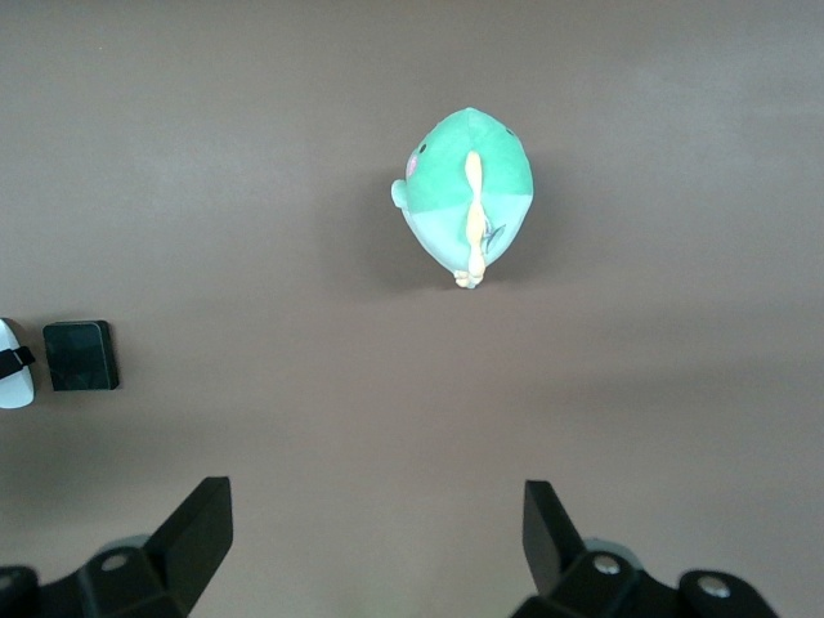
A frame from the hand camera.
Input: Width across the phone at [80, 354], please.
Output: 7.7 centimeters
